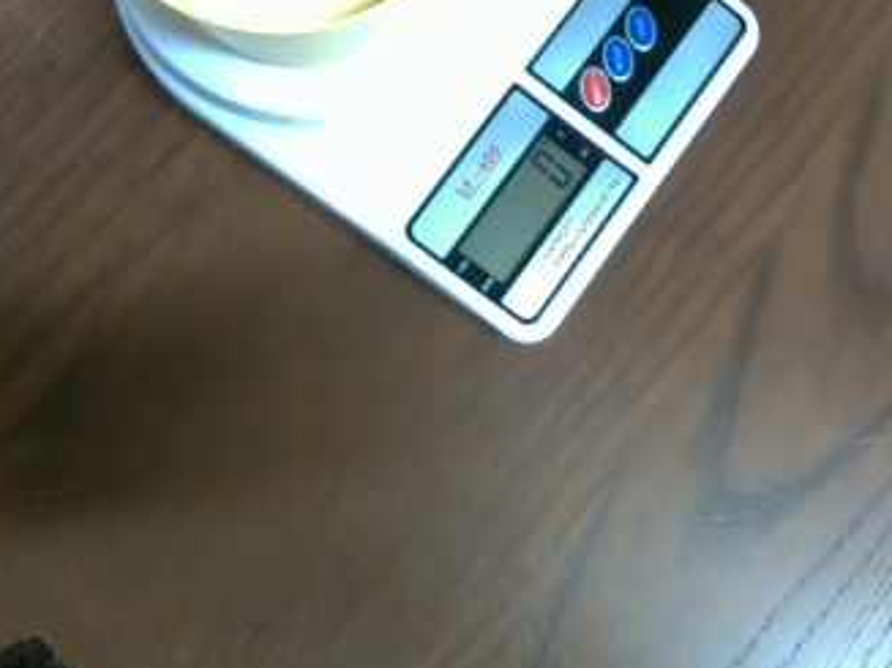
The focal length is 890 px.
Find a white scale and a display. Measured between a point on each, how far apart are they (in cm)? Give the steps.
White scale: at (489, 132), depth ≈ 31.0 cm
Display: at (544, 184), depth ≈ 31.2 cm
Gap across the image ≈ 2.6 cm
Depth gap = 31.2 − 31.0 = 0.2 cm
Straight-line distance = √(gap across the image² + depth gap²) = √(2.6² + 0.2²) = 2.6 cm
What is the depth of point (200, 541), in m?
0.310
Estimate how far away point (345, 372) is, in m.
0.320
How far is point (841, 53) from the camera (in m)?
0.342
